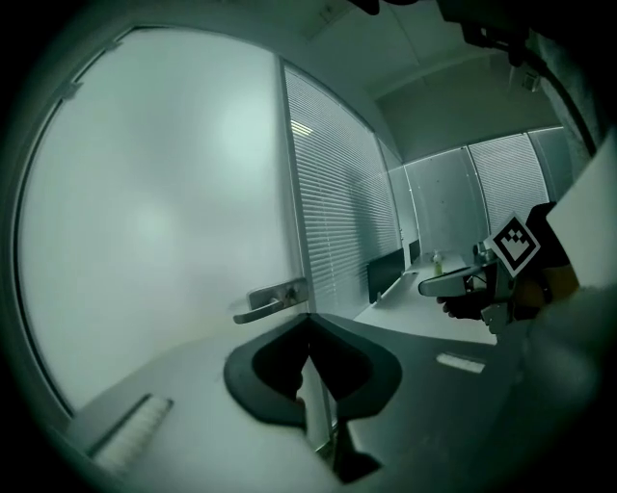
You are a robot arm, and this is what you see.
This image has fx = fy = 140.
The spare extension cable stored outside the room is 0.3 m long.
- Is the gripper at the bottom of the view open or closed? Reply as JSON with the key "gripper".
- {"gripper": "open"}
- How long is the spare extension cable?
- 0.3 m
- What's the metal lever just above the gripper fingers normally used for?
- It's used to open and close the door.
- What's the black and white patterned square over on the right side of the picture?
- a fiducial marker tag
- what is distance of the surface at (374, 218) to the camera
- 945 mm.
